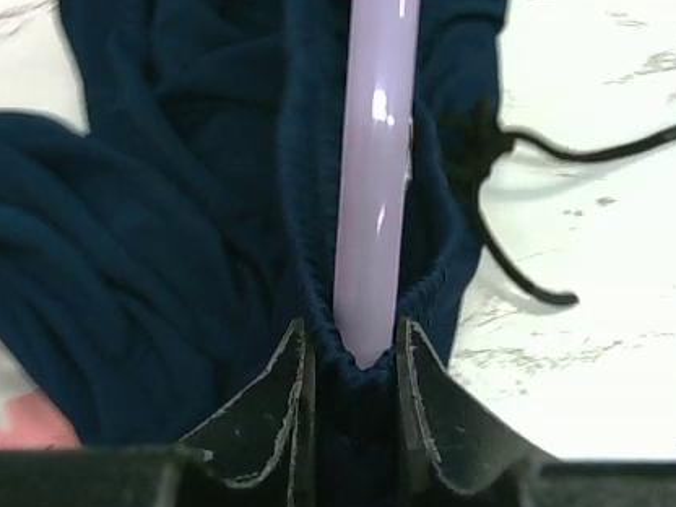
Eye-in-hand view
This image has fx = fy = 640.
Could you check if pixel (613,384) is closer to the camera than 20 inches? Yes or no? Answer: Yes.
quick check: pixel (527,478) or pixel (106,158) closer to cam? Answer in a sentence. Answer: The nearer one is pixel (527,478).
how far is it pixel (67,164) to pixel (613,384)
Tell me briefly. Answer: Best guess: 11.9 inches.
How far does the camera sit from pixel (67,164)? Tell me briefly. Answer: Depth: 13.8 inches.
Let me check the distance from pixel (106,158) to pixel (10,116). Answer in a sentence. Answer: I'd say 3.1 inches.
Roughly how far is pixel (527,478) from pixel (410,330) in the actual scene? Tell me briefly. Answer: Roughly 4.0 inches in a straight line.
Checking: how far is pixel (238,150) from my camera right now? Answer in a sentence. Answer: Pixel (238,150) sits about 13.5 inches away.
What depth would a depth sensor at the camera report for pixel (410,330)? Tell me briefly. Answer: Approximately 5.4 inches.
